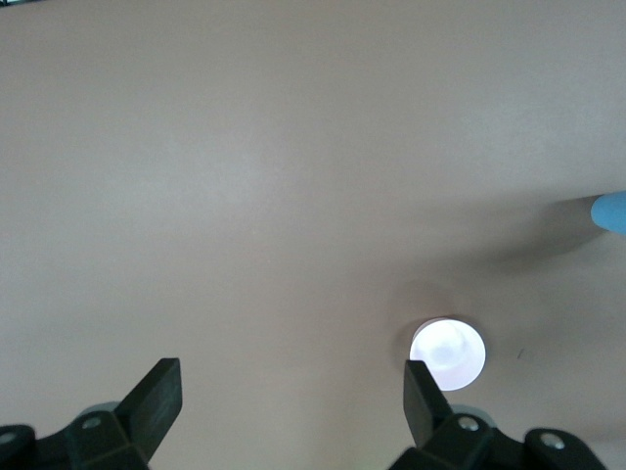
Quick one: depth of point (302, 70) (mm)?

About 598 mm.

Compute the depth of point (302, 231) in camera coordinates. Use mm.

About 633 mm.

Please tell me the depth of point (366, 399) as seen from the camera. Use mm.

About 666 mm.

